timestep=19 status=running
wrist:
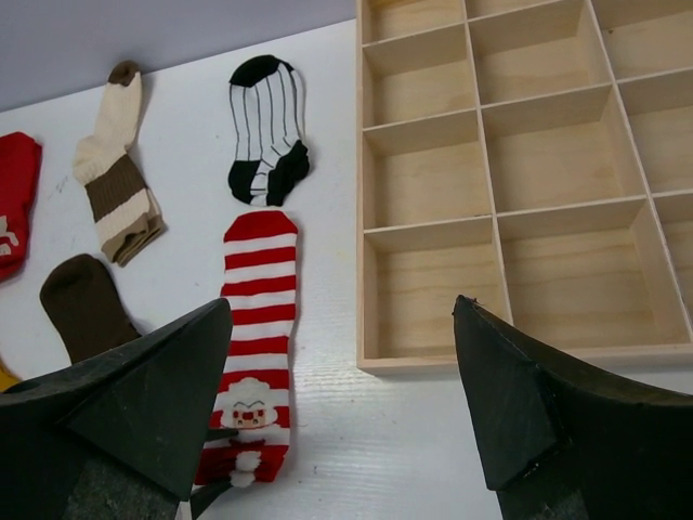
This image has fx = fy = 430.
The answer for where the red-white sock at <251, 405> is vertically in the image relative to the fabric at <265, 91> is down.
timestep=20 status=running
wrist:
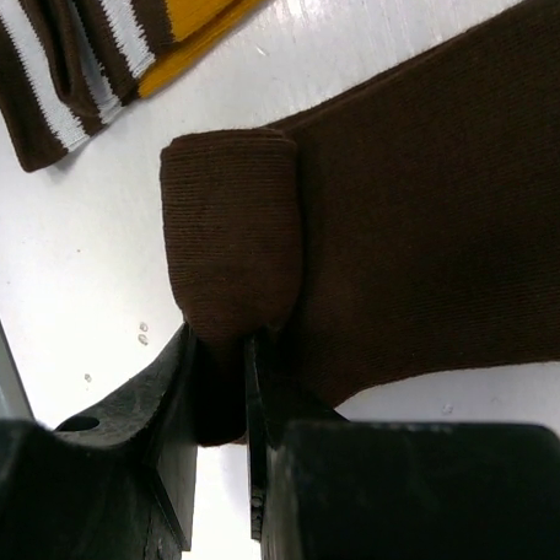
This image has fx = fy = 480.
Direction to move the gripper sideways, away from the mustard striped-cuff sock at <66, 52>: right.
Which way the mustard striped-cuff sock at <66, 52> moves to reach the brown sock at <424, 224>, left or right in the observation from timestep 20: right.
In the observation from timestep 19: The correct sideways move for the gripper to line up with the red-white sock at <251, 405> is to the left.
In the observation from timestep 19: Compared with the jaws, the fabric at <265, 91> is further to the left in the image.
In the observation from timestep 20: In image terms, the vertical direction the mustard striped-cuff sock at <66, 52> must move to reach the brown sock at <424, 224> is down.
